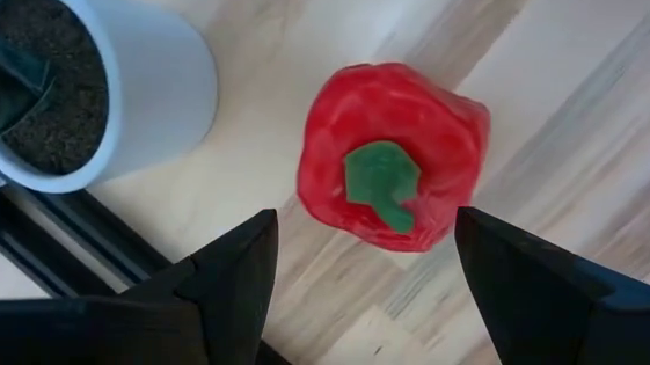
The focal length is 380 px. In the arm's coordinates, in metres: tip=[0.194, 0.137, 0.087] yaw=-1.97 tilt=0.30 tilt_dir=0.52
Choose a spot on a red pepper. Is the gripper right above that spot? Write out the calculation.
Red pepper: pixel (392, 174)
Going straight down, the gripper lands at: (376, 204)
Gap right in the picture: about 0.006 m
Gap up in the picture: about 0.012 m
Picture right, in the arm's axes = (cos(yaw), sin(yaw)) = (cos(-1.97), sin(-1.97)) = (-0.389, -0.921)
Picture up, in the arm's axes = (-sin(yaw), cos(yaw)) = (0.921, -0.389)
Move = gap right * picture right + gap up * picture up = 0.006 * (-0.389, -0.921) + 0.012 * (0.921, -0.389) = (0.009, -0.010) m
Goal = tip + move = (0.194, 0.137) + (0.009, -0.010) = (0.203, 0.127) m
Distance to move = sqrt(0.009^2 + (-0.010)^2) = 0.013 m
Lined up (within 0.02 m)? 0.013 < 0.02, so yes
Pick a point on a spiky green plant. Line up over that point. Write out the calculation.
Spiky green plant: pixel (1, 78)
Going straight down, the gripper lands at: (376, 204)
Gap right in the picture: about -0.133 m
Gap up in the picture: about 0.046 m
Picture right, in the arm's axes = (cos(yaw), sin(yaw)) = (cos(-1.97), sin(-1.97)) = (-0.389, -0.921)
Picture up, in the arm's axes = (-sin(yaw), cos(yaw)) = (0.921, -0.389)
Move = gap right * picture right + gap up * picture up = -0.133 * (-0.389, -0.921) + 0.046 * (0.921, -0.389) = (0.094, 0.105) m
Goal = tip + move = (0.194, 0.137) + (0.094, 0.105) = (0.288, 0.242) m
Distance to move = sqrt(0.094^2 + 0.105^2) = 0.141 m
Lined up to begin with (within 0.02 m)? 0.141 >= 0.02, so no
